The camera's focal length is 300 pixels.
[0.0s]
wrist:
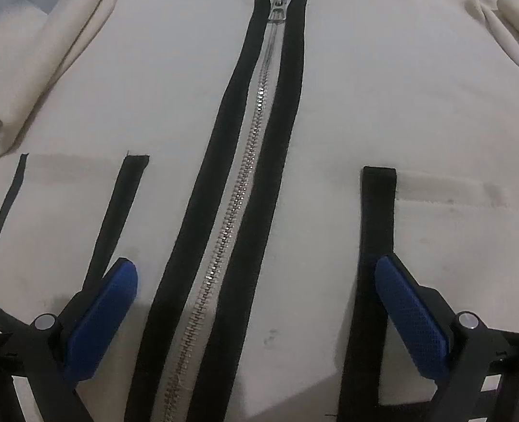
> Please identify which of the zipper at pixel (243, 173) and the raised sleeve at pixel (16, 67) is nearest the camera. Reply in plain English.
For the zipper at pixel (243, 173) versus the raised sleeve at pixel (16, 67), closer to the camera is the zipper.
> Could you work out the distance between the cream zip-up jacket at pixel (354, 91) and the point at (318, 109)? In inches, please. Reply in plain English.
Straight-line distance, the cream zip-up jacket at pixel (354, 91) to the point at (318, 109): 1.0in.
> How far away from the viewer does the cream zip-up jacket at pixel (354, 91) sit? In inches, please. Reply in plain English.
The image puts the cream zip-up jacket at pixel (354, 91) at a depth of 5.9in.
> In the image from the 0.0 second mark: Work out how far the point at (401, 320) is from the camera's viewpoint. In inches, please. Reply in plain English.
The point at (401, 320) appears at a camera distance of 3.5in.
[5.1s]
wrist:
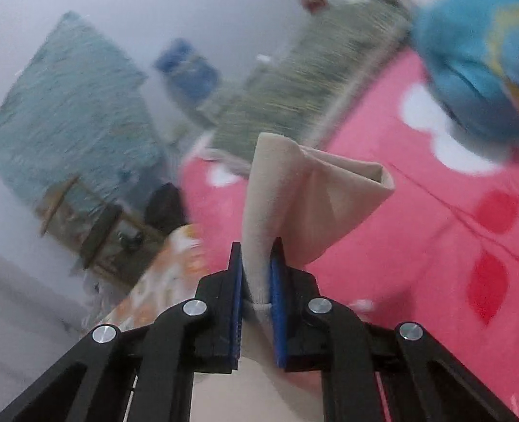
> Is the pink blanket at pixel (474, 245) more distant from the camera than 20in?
No.
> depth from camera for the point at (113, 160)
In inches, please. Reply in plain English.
Looking through the camera, the point at (113, 160) is about 71.7in away.
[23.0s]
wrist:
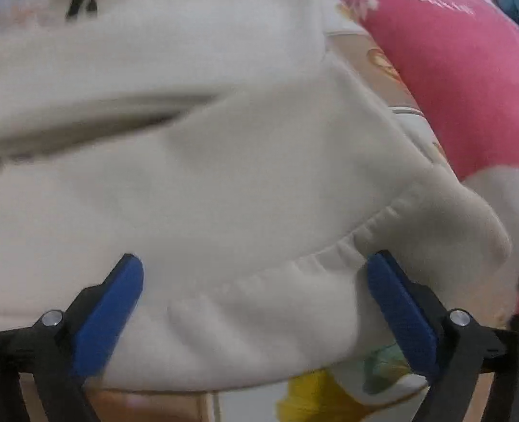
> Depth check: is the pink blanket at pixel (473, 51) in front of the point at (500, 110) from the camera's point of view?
No.
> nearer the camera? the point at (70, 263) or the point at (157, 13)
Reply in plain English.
Of the point at (70, 263) and the point at (157, 13), the lower depth value goes to the point at (70, 263).
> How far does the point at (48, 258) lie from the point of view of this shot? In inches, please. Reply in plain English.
From the lens, the point at (48, 258) is about 4.6in away.
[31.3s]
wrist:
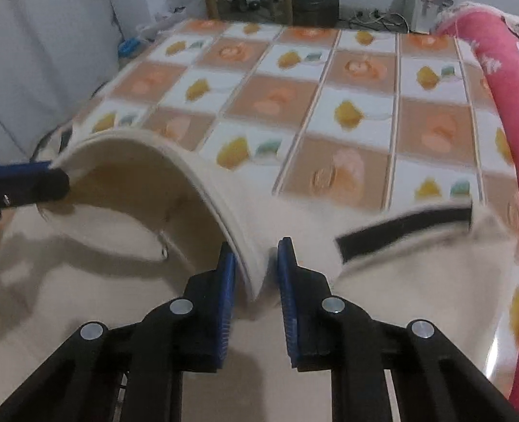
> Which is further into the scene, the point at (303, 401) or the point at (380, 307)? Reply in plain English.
Looking at the point at (303, 401) and the point at (380, 307), the one further back is the point at (380, 307).
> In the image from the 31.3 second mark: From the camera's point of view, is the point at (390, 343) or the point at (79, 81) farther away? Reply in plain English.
Of the point at (79, 81) and the point at (390, 343), the camera is farther from the point at (79, 81).
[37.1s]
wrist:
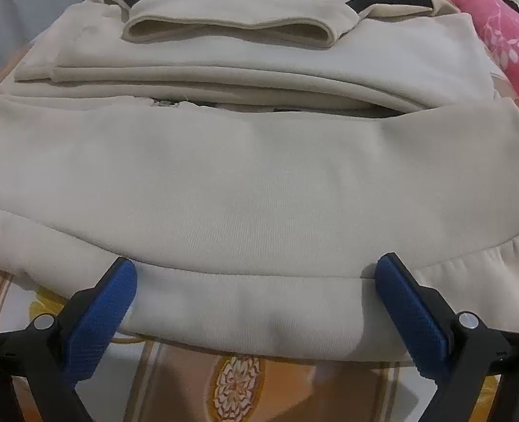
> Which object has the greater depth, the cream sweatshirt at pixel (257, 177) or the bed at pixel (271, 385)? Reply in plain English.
Out of the cream sweatshirt at pixel (257, 177) and the bed at pixel (271, 385), the one further from the camera is the cream sweatshirt.
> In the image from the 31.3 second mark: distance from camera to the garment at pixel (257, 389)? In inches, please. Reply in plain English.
The z-distance from the camera to the garment at pixel (257, 389) is 6.5in.
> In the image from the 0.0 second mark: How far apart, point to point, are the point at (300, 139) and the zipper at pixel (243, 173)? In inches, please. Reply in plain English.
The vector from the point at (300, 139) to the zipper at pixel (243, 173) has a length of 1.3in.
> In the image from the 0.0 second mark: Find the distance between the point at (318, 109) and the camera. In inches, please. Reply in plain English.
From the lens, the point at (318, 109) is about 5.8in away.
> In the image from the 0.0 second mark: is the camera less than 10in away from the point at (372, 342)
Yes.
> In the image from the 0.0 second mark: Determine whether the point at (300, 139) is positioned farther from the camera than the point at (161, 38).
No.
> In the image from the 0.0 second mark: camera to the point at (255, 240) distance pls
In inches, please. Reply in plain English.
The z-distance from the camera to the point at (255, 240) is 5.1in.
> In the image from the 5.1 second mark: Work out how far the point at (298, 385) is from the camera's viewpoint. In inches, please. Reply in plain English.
The distance between the lens and the point at (298, 385) is 9.3in.
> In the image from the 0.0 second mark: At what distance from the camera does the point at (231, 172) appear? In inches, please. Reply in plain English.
The depth of the point at (231, 172) is 5.6in.
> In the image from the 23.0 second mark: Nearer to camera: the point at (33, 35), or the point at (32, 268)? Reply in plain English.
The point at (33, 35) and the point at (32, 268) differ in depth, and the closer of them is the point at (32, 268).
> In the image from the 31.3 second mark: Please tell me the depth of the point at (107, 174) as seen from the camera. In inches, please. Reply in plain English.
By my estimate, the point at (107, 174) is 6.0in from the camera.
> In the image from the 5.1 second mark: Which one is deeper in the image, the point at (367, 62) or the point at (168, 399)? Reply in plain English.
Comparing the point at (367, 62) and the point at (168, 399), the more distant object is the point at (367, 62).
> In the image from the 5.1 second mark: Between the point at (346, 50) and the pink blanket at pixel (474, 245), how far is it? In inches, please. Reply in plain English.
The Euclidean distance from the pink blanket at pixel (474, 245) to the point at (346, 50) measures 15.2in.
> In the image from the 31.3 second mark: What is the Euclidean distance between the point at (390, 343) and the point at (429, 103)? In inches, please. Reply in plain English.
The real-world distance between the point at (390, 343) and the point at (429, 103) is approximately 12.9in.
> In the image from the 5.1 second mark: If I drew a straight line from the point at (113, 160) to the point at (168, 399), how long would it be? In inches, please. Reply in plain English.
distance from the point at (113, 160) to the point at (168, 399) is roughly 80.8in
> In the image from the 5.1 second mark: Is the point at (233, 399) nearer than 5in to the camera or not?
No.
